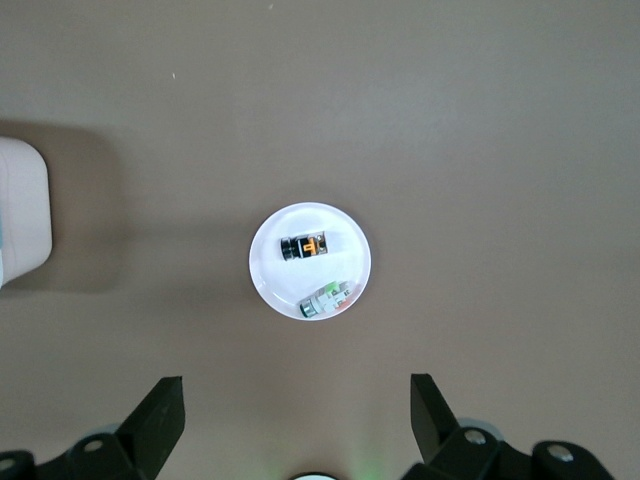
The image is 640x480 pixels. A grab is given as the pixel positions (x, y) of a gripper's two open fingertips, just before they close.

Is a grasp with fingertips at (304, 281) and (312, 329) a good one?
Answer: Yes

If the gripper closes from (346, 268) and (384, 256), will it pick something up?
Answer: Yes

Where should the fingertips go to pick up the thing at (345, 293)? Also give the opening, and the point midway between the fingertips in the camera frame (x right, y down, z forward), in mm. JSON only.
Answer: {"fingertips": [[245, 249], [268, 253]], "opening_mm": 36, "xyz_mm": [-101, 15, 598]}

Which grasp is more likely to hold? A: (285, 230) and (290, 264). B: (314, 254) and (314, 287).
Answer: A

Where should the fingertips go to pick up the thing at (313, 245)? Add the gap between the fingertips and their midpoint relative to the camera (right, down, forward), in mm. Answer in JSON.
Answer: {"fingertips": [[300, 228], [307, 259]], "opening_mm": 50, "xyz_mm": [-27, 4, 589]}

